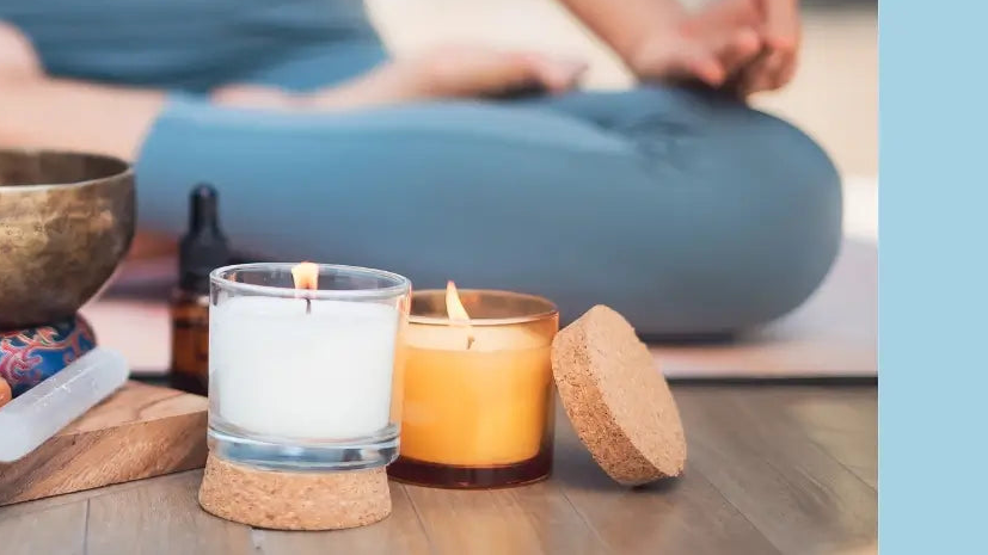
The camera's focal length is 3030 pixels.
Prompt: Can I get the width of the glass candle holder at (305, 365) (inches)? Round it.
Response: 3 inches

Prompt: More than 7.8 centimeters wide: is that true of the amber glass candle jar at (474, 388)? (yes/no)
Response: no

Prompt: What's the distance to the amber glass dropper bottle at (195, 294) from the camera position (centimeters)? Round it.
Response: 136 centimeters

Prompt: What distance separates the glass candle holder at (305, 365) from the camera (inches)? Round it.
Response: 46 inches

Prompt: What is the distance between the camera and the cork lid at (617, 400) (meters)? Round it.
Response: 1.21 meters

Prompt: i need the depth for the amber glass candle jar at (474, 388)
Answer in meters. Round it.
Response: 1.22 meters

